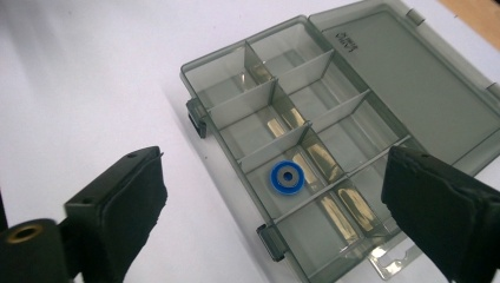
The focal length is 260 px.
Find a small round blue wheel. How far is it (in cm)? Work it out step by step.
Position in the image: (287, 173)
Opposite edges: (270, 177), (303, 177)
Apparent size = 303 - 270 = 33 px
Actual size: about 2.8 cm
Depth = focal length * actual size / apparent size = 260 * 2.8 / 33 = 22.1 cm
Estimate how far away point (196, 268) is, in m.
0.194
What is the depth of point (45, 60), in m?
0.261
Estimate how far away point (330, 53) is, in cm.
22.8
